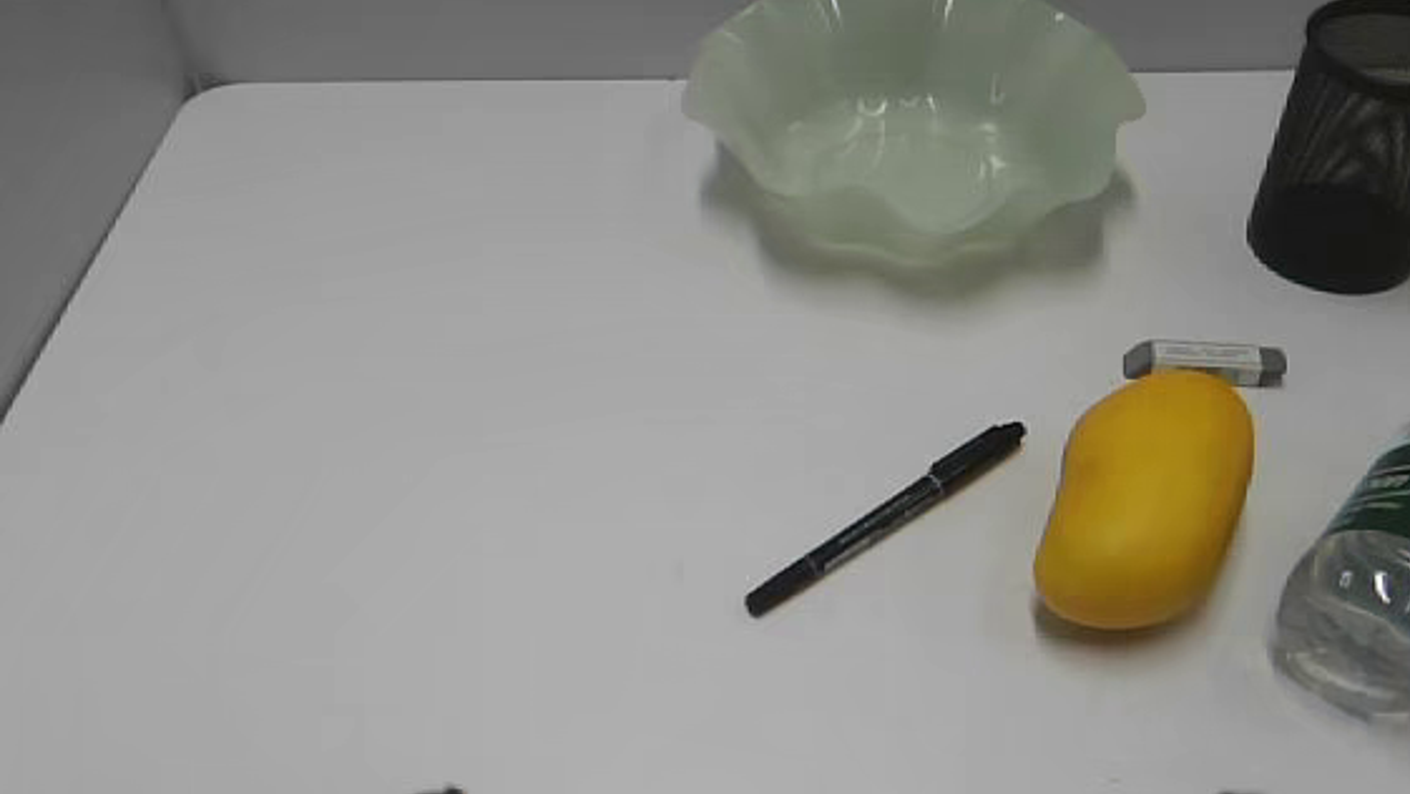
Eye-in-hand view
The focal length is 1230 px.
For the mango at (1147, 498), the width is 0.062 m.
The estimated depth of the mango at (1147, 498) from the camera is 0.414 m.
